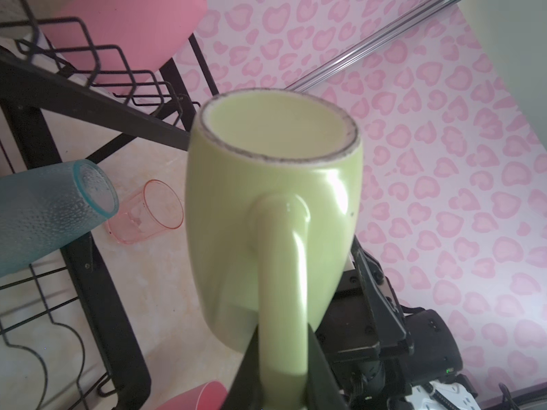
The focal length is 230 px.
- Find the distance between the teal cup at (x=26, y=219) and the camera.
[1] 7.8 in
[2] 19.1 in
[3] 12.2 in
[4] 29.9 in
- 1
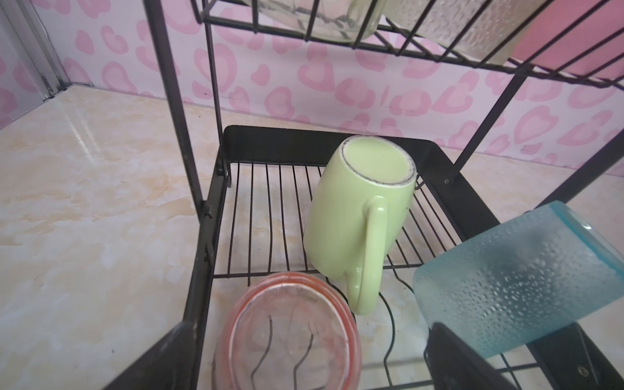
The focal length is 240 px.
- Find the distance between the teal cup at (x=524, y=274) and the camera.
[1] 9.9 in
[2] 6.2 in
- 2
